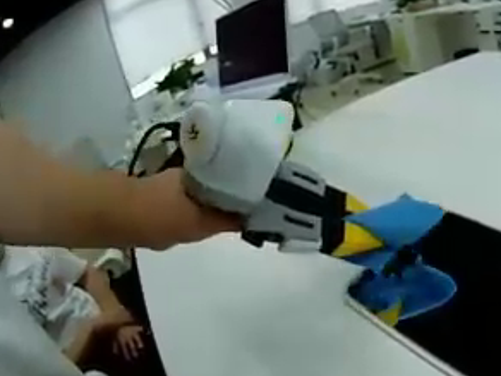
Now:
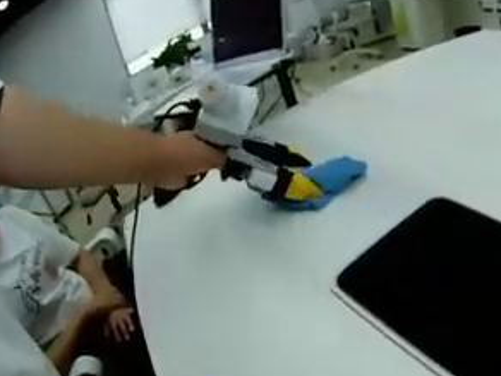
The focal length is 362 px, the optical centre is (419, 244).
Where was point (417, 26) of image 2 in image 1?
[416, 50]
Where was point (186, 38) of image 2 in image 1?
[189, 63]
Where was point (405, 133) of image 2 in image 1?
[409, 152]
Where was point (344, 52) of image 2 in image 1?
[344, 77]
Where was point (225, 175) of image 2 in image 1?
moved
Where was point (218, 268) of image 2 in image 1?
[231, 282]
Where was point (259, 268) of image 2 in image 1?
[272, 281]
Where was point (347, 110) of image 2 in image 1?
[352, 132]
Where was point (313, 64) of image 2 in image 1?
[314, 89]
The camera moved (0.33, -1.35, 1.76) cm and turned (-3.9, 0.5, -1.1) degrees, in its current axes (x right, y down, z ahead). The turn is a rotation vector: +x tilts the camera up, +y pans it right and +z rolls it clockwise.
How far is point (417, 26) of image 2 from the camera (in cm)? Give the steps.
Match in image 1: (416, 50)
Lens distortion: too large to triangulate
Depth ≈ 378.0 cm
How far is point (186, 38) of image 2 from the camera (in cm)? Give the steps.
Match in image 1: (189, 63)
Lens distortion: too large to triangulate
Depth ≈ 207.1 cm
